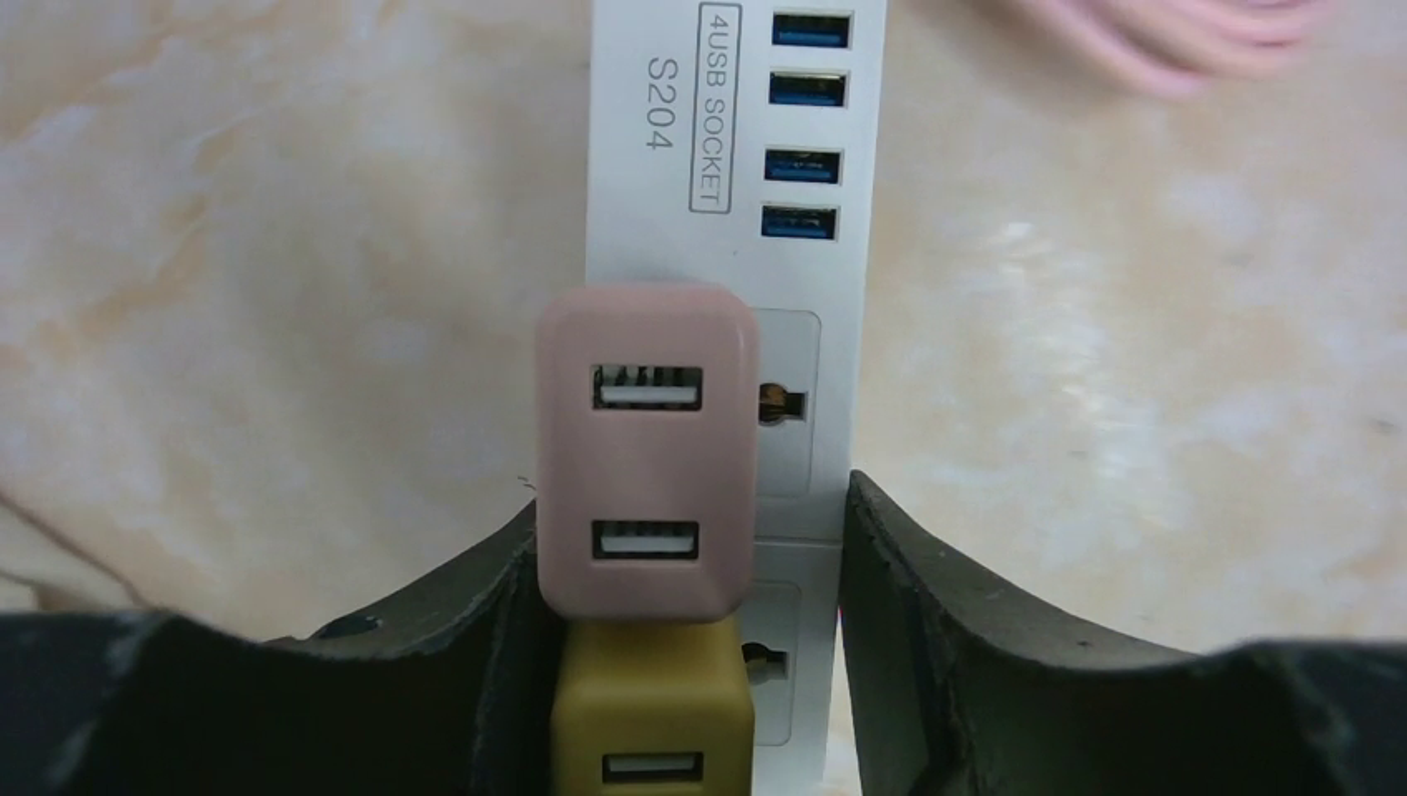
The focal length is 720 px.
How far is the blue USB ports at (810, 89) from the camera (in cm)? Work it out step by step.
Real span ≈ 1.3 cm
Edges: (770, 88), (845, 91)
Span in the image = √((845 − 770)² + (91 − 88)²) = 75 px
Depth = focal length × real span ÷ span in the image = 720 × 1.3 ÷ 75 = 12.5 cm
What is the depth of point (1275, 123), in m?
0.17
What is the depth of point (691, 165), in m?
0.12
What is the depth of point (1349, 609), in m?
0.20
